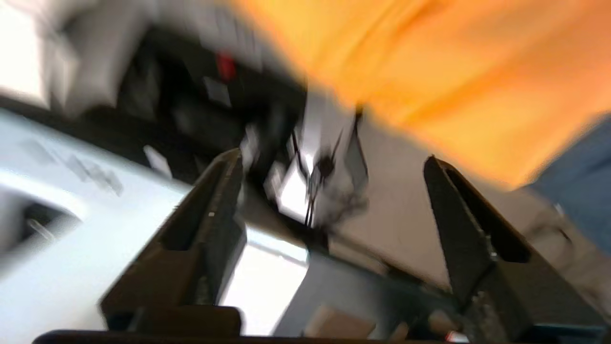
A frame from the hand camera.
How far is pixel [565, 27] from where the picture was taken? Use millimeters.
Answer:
Around 134 millimeters.
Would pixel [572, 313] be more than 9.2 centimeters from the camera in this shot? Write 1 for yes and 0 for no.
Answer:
0
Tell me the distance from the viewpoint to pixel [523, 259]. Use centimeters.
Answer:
Around 7.7 centimeters.
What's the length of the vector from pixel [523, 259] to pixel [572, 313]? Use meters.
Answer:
Around 0.016 meters.
